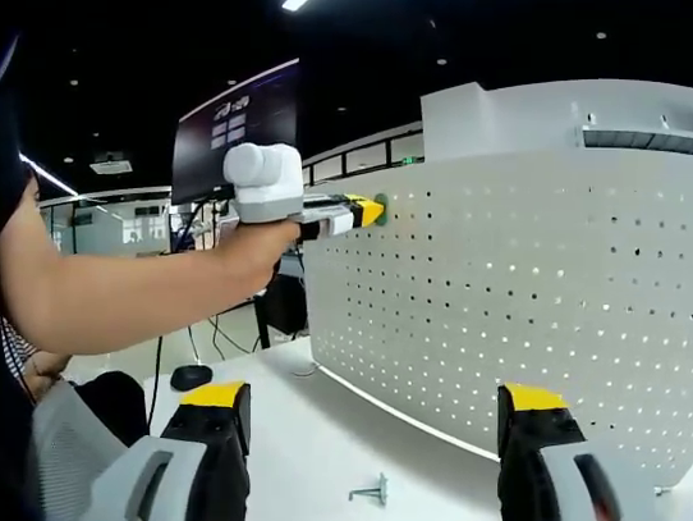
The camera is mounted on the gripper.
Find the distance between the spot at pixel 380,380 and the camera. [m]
The camera is separated from the spot at pixel 380,380 by 0.400 m.
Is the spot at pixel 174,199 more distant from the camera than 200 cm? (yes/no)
no
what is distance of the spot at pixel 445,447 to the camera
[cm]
The range from the camera to the spot at pixel 445,447 is 29.1 cm.
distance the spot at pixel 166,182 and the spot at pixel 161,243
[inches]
In the real scene, the spot at pixel 166,182 and the spot at pixel 161,243 are separated by 53.2 in, point to point.
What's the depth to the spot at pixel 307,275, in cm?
The camera sees the spot at pixel 307,275 at a depth of 53.1 cm.
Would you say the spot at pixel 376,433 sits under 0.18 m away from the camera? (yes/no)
no
